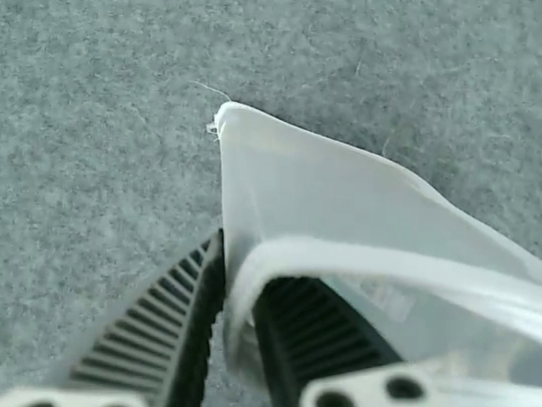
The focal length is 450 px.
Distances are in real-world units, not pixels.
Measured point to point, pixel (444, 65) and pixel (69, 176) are 0.252 m apart.
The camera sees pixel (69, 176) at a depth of 0.269 m.
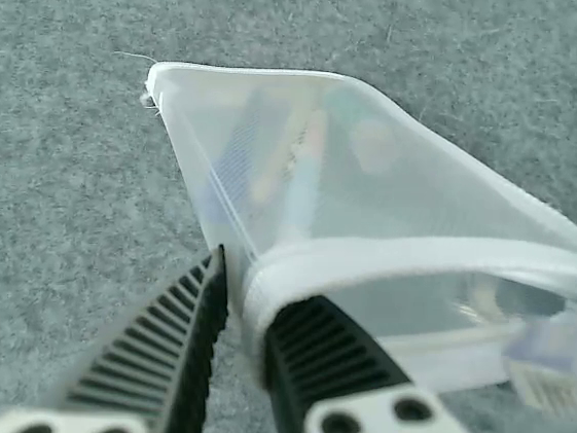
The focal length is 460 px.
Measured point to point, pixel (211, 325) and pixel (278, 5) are 0.236 m apart.
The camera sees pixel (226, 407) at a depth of 0.255 m.
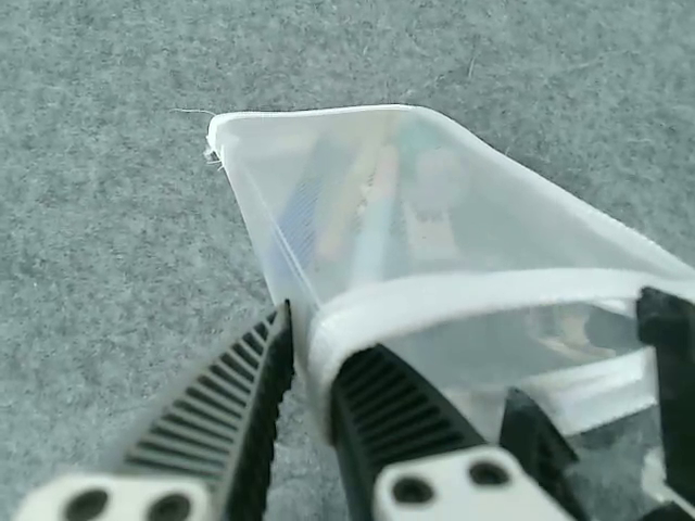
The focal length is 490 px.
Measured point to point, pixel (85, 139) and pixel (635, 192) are 0.308 m apart.
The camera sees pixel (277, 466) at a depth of 0.252 m.
